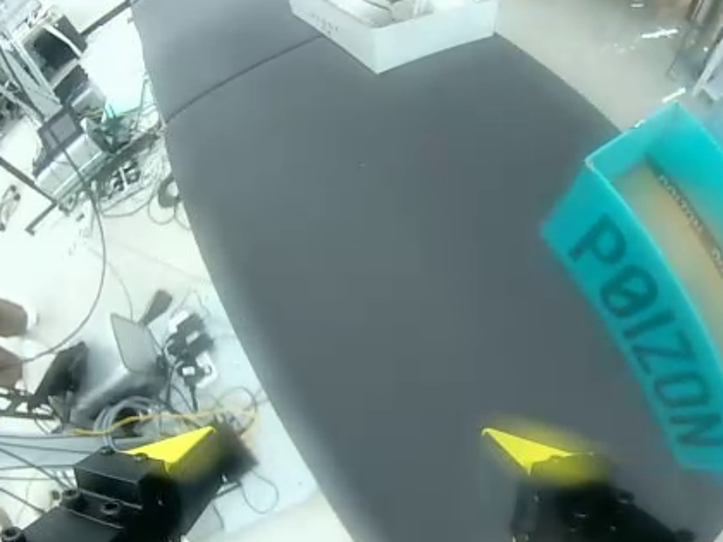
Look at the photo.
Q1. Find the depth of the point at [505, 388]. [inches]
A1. 15.0

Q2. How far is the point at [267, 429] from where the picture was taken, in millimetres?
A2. 1005

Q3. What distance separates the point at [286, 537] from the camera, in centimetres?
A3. 94.3

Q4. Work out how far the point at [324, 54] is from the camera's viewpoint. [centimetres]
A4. 62.8

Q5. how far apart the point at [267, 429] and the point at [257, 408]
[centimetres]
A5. 7.2

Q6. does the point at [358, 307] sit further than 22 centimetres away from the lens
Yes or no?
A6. Yes.

